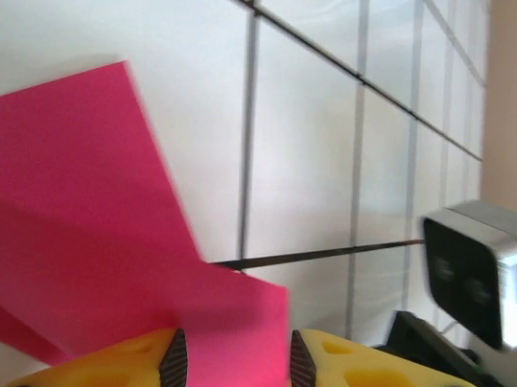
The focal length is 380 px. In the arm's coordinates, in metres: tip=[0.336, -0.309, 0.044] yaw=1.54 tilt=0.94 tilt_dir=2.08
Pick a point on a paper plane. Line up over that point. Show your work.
Paper plane: at (72, 226)
Spot straight below the gripper: (188, 329)
Gap right in the picture ≈ -0.025 m
Gap up in the picture ≈ 0.029 m
Picture right, in the arm's axes = (cos(yaw), sin(yaw)) = (cos(1.54), sin(1.54)) = (0.031, 1.000)
Picture up, in the arm's axes = (-sin(yaw), cos(yaw)) = (-1.000, 0.031)
Move = gap right × picture right + gap up × picture up = -0.025 × (0.031, 1.000) + 0.029 × (-1.000, 0.031) = (-0.030, -0.024) m
Goal = tip + move = (0.336, -0.309) + (-0.030, -0.024) = (0.306, -0.333) m
Length of the move = √((-0.030)² + (-0.024)²) = 0.038 m
Lined up to begin with (within 0.02 m)? 0.038 ≥ 0.02, so no
